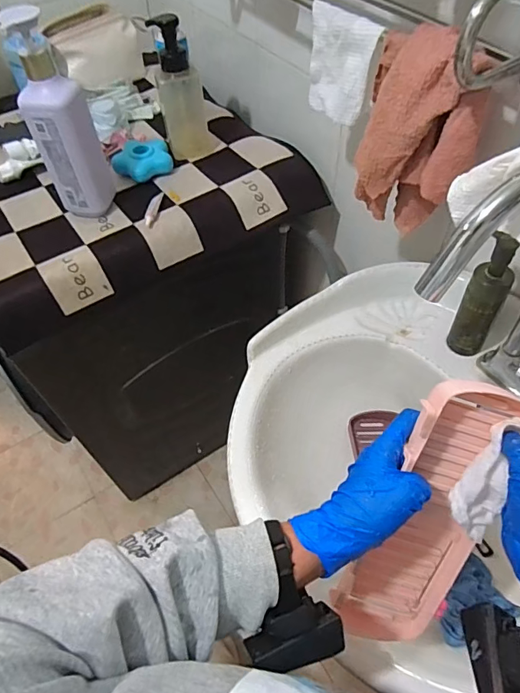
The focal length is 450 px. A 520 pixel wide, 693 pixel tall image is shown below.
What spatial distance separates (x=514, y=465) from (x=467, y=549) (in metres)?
0.109

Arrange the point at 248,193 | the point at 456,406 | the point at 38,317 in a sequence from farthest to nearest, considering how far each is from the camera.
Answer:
the point at 248,193 → the point at 38,317 → the point at 456,406

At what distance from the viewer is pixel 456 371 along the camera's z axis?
24.02 inches

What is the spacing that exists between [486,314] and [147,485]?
37.59 inches

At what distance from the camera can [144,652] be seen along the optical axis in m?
0.269

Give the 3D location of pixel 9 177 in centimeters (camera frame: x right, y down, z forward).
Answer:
(-42.7, -28.6, 77.7)

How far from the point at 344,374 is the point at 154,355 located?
0.403m

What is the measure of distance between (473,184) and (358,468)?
0.252 metres

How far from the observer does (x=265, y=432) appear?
619 millimetres

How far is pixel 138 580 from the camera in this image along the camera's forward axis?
0.278 m

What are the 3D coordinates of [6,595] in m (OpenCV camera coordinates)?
(-0.143, 0.141, 0.245)

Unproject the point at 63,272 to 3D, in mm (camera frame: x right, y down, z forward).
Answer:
(-286, -107, 659)

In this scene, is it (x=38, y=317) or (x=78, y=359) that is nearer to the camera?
(x=38, y=317)

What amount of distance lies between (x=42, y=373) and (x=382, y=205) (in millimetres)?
584

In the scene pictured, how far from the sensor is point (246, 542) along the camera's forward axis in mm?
318

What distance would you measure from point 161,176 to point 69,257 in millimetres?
225

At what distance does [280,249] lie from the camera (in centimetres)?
90.3

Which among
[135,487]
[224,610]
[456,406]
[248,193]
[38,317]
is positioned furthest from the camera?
[135,487]

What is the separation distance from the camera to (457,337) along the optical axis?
60.6 cm

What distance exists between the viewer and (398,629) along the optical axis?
420 mm

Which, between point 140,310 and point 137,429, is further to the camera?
point 137,429

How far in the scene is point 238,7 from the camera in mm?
822

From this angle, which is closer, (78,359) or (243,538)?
(243,538)
